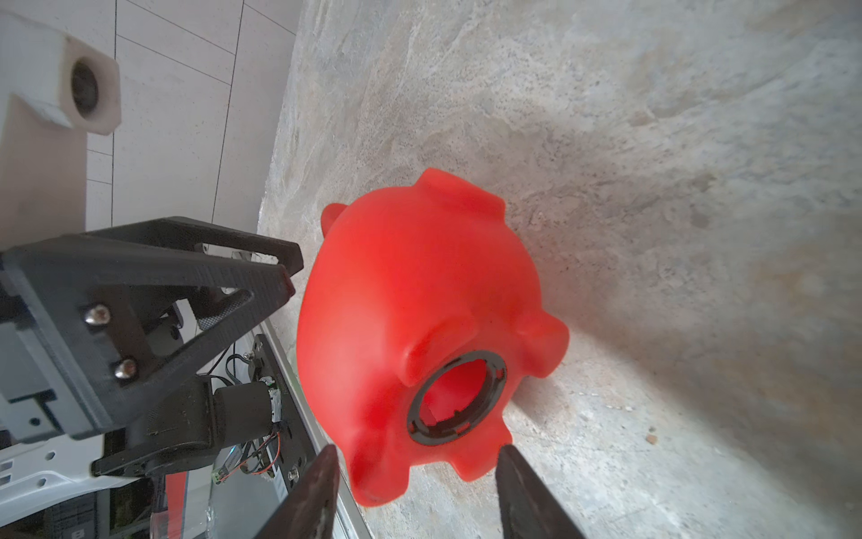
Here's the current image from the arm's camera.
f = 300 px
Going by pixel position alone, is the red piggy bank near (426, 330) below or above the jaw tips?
Above

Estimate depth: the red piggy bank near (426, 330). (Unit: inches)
About 3.1 in

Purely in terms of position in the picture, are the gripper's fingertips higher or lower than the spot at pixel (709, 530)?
Higher

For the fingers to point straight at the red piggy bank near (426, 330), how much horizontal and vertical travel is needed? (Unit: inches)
Right by 0.1 in / up by 1.7 in

